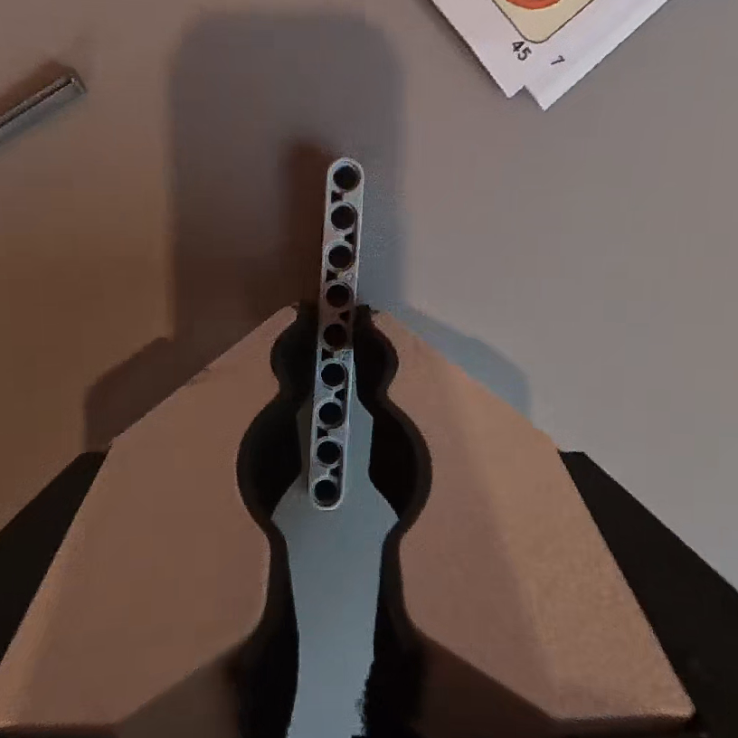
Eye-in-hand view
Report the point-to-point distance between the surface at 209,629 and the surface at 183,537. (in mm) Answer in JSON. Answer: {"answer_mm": 14}
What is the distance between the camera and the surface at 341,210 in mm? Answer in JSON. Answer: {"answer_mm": 147}
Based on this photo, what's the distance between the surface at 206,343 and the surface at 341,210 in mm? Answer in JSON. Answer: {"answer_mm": 40}
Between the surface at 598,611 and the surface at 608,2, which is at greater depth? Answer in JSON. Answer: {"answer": "surface at 608,2"}
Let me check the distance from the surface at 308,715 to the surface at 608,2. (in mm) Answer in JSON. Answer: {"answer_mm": 166}
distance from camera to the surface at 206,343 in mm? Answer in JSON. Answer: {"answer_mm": 154}
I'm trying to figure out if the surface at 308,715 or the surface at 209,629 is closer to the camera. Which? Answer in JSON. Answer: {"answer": "surface at 209,629"}
